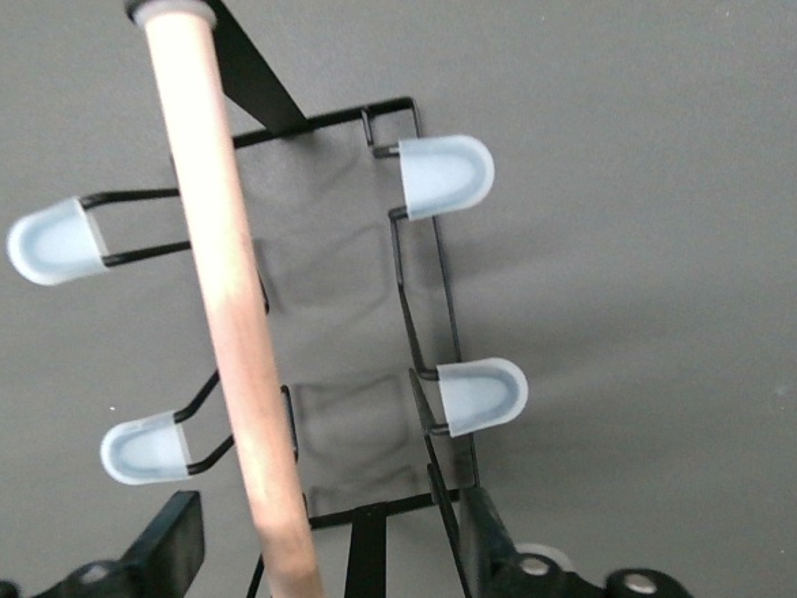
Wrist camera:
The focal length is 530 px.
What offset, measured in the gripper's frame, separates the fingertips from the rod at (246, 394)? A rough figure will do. left: 18mm, up: 51mm, back: 36mm
